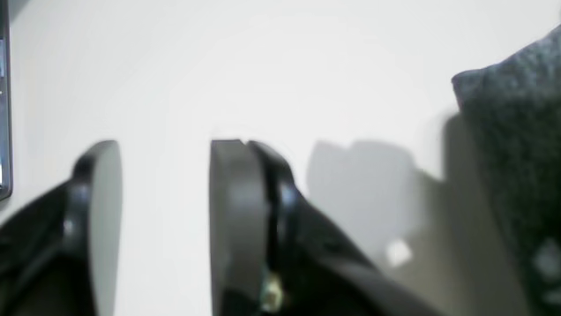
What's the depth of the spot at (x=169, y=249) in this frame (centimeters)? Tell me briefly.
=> From the viewpoint of this photo, the spot at (x=169, y=249) is 35.1 centimeters away.
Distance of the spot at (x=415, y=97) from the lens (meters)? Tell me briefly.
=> The spot at (x=415, y=97) is at a depth of 0.259 meters.
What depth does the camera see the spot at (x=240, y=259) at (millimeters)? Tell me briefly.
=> Looking through the camera, the spot at (x=240, y=259) is about 90 millimeters away.
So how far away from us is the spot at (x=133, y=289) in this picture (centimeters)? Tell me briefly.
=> The range from the camera to the spot at (x=133, y=289) is 37.1 centimeters.
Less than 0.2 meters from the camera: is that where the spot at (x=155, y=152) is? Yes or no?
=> No
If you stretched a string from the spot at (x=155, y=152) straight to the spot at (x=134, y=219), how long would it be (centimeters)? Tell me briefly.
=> The distance separating the spot at (x=155, y=152) and the spot at (x=134, y=219) is roughly 5.9 centimeters.
